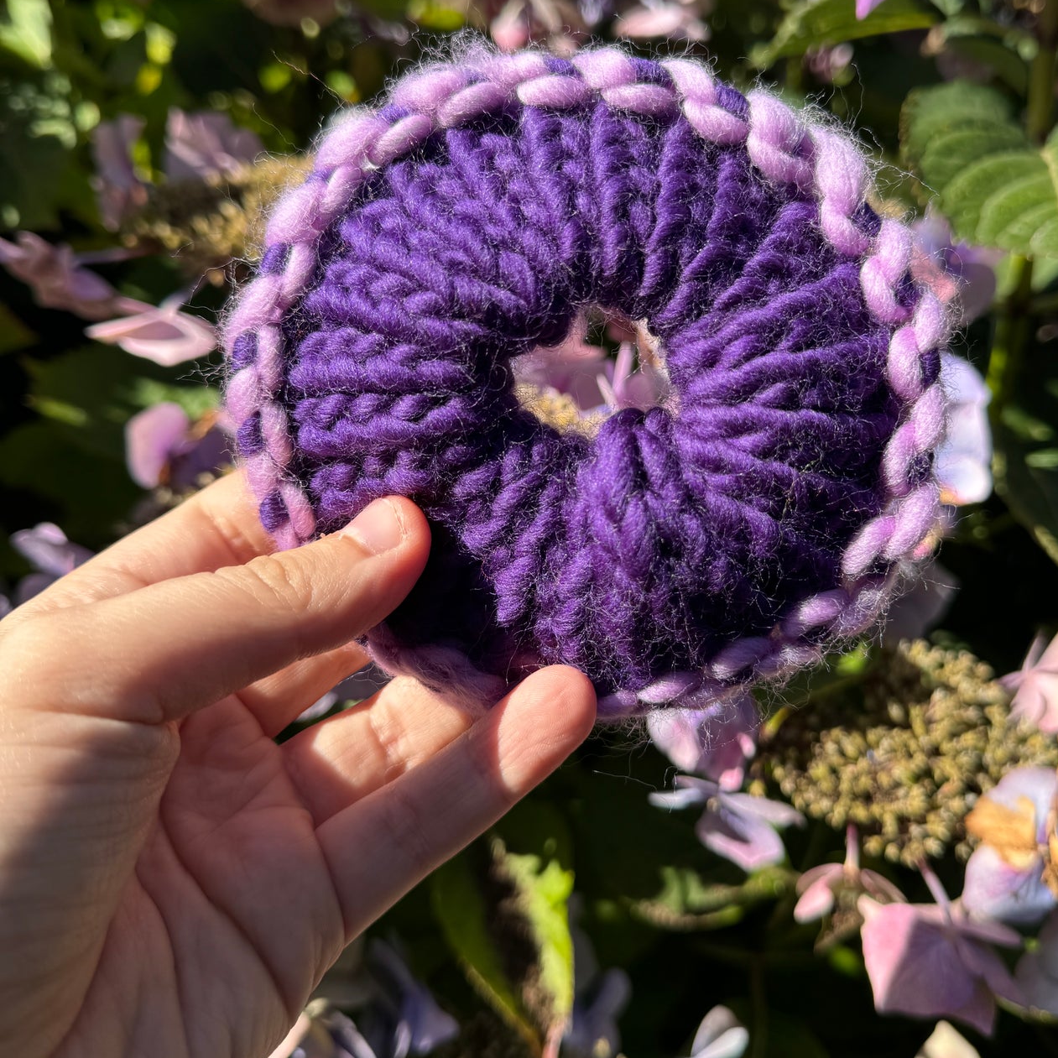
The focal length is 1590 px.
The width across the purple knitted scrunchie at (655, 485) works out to 11.3 cm.
